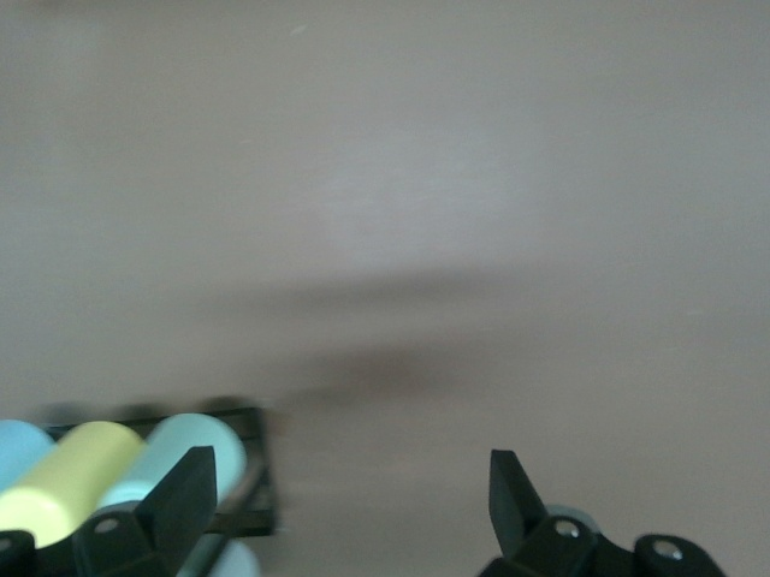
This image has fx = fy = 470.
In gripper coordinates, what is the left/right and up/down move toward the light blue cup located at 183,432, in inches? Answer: It's 5.8 inches to the left and 2.9 inches down.
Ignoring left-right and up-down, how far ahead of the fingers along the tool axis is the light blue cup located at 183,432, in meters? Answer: About 0.195 meters.
